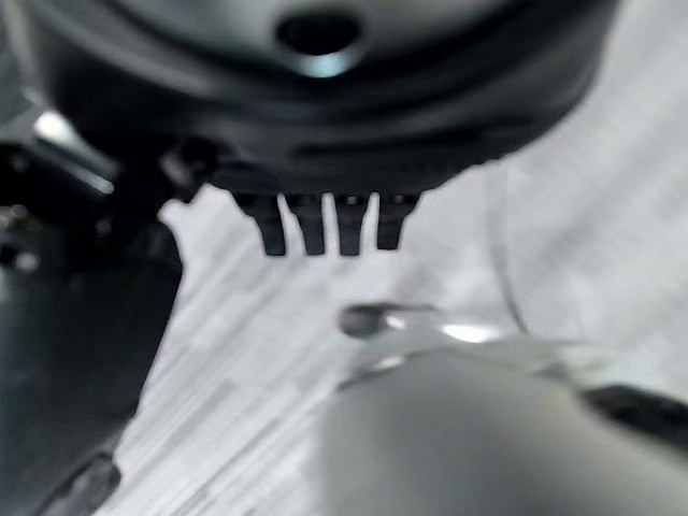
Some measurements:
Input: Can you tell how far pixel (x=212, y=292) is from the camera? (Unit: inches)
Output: Approx. 25.7 in
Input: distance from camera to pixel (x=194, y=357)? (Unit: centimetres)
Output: Approx. 66.8 cm
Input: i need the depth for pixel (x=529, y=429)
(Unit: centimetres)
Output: Approx. 9.0 cm
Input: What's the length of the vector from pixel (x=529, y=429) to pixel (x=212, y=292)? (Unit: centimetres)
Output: Approx. 64.5 cm
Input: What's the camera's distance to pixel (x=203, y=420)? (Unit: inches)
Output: Approx. 26.2 in
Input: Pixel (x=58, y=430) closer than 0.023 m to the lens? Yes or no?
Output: No
